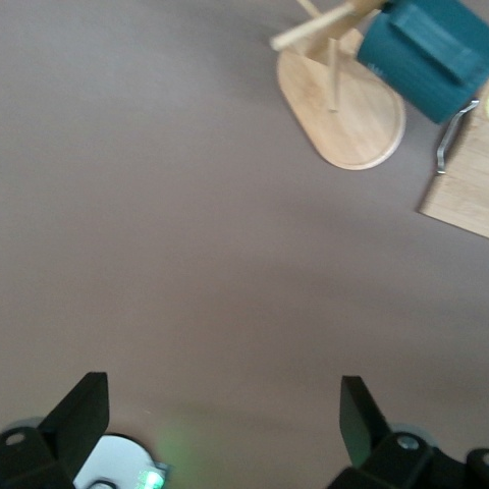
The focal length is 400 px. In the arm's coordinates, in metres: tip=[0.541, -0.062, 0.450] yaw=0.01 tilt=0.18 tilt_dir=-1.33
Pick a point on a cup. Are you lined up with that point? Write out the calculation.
Cup: at (435, 62)
Spot straight below the gripper: (230, 212)
Gap right in the picture ≈ 0.160 m
Gap up in the picture ≈ 0.158 m
Picture right, in the arm's axes = (cos(yaw), sin(yaw)) = (cos(0.01), sin(0.01)) = (1.000, 0.010)
Picture up, in the arm's axes = (-sin(yaw), cos(yaw)) = (-0.010, 1.000)
Move = gap right * picture right + gap up * picture up = 0.160 * (1.000, 0.010) + 0.158 * (-0.010, 1.000) = (0.158, 0.160) m
Target = tip + move = (0.541, -0.062) + (0.158, 0.160) = (0.699, 0.098) m
Distance to move = sqrt(0.158^2 + 0.160^2) = 0.225 m
Lined up (within 0.02 m)? 0.225 >= 0.02, so no
